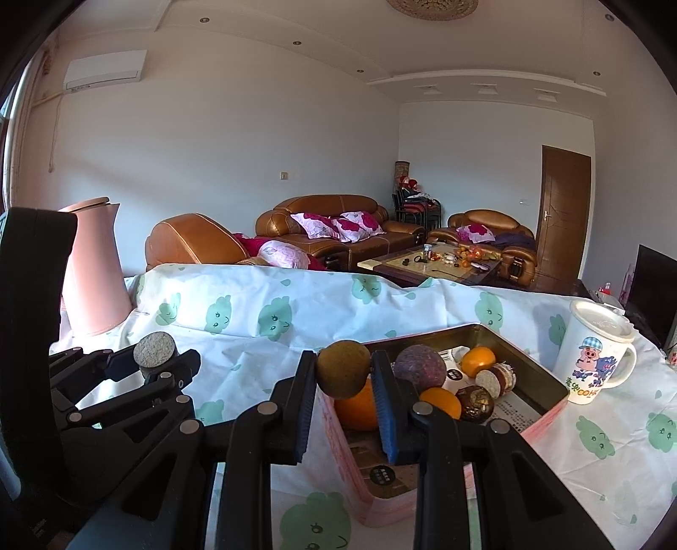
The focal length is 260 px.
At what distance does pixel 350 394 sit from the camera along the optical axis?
0.110 meters

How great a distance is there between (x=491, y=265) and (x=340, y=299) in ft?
6.533

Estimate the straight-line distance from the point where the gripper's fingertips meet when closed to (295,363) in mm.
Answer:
161

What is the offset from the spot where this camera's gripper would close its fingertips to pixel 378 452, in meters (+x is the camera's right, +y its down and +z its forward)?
(0.027, 0.087, 0.042)

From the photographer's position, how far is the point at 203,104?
1.739 m

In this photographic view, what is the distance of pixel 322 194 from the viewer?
3204 mm

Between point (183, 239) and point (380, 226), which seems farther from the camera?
point (380, 226)

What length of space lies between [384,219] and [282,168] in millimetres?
1701

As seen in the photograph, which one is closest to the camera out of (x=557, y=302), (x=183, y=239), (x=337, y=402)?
(x=337, y=402)

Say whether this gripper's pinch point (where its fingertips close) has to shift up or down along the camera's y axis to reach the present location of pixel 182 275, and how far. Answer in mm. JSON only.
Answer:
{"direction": "up", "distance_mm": 64}

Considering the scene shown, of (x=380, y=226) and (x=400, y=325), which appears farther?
(x=380, y=226)

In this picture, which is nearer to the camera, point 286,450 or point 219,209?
point 286,450

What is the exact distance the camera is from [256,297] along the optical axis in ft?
1.126

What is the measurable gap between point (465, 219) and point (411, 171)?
55.15 inches

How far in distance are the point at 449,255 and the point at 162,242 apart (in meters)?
2.090

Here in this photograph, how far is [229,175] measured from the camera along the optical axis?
2.238 meters

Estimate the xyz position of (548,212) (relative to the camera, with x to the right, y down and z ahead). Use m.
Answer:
(3.239, -1.235, 2.962)

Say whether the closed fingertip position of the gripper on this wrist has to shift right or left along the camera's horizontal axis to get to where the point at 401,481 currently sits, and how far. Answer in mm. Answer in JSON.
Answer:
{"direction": "right", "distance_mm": 42}

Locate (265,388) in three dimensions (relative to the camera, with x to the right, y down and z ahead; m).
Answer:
(-0.074, 0.094, 0.235)

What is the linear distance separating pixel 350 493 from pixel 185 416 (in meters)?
0.116

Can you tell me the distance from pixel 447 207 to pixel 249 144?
323.4cm

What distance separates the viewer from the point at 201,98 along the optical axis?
5.564ft

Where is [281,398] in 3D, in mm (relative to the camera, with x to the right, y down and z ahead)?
(-21, 38, 85)

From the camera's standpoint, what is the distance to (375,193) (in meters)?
4.009

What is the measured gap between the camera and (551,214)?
2931mm

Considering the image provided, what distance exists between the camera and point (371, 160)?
374.2 cm

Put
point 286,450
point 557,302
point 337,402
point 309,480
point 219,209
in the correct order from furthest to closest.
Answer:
point 219,209
point 557,302
point 337,402
point 309,480
point 286,450
